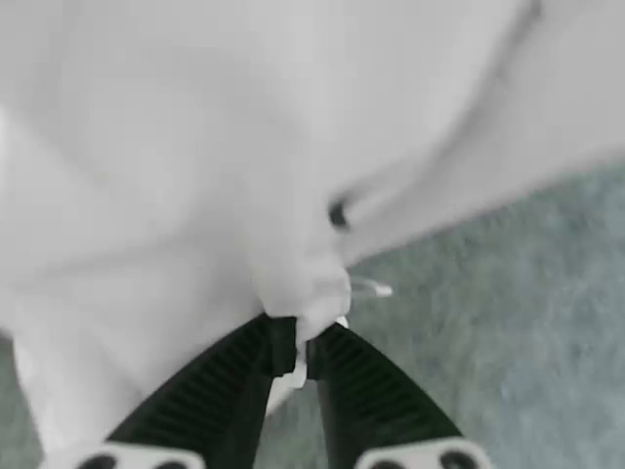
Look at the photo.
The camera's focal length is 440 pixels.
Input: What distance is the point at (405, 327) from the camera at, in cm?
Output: I'd estimate 14.5 cm.
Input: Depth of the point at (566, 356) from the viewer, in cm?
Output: I'd estimate 16.3 cm.
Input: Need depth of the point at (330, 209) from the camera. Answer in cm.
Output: It's roughly 11.7 cm from the lens.
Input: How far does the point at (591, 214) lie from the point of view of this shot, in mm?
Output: Maybe 141 mm.
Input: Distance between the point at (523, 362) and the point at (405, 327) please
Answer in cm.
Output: Close to 5.1 cm.
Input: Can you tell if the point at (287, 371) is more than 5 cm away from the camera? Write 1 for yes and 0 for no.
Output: 1
